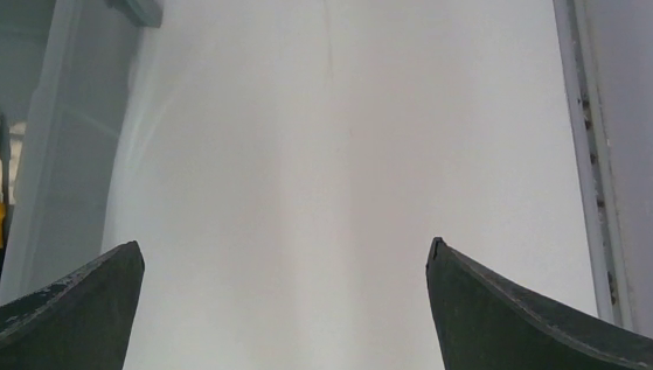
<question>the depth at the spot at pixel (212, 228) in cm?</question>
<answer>46 cm</answer>
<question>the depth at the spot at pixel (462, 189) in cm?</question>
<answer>48 cm</answer>
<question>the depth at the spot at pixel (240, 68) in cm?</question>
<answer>48 cm</answer>
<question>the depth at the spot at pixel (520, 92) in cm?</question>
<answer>50 cm</answer>
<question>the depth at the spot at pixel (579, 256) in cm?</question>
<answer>48 cm</answer>
